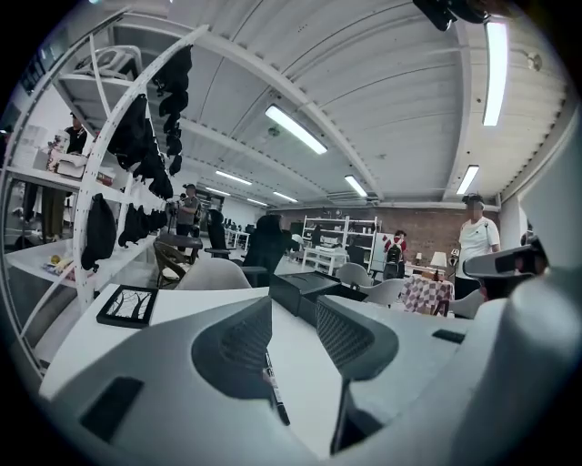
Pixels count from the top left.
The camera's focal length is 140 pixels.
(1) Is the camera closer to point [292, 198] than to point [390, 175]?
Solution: no
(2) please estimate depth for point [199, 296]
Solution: I'd say 1.1 feet.
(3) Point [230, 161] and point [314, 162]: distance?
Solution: 7.8 feet
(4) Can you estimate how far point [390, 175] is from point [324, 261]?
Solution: It's about 8.7 feet.
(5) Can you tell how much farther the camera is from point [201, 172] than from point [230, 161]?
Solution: 1.8 feet, approximately.
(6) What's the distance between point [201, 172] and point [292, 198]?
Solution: The distance is about 11.3 feet.
